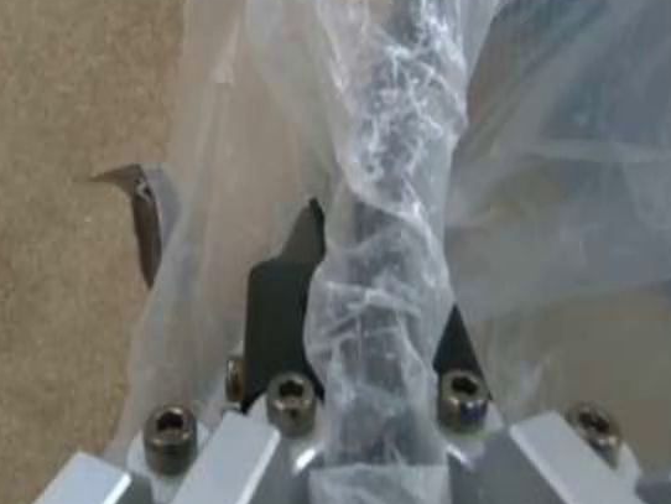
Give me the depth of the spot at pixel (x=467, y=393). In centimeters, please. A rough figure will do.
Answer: 10 centimetres
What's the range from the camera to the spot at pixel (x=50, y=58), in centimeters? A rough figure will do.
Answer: 43 centimetres
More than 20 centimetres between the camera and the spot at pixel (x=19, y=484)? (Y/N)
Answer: Y
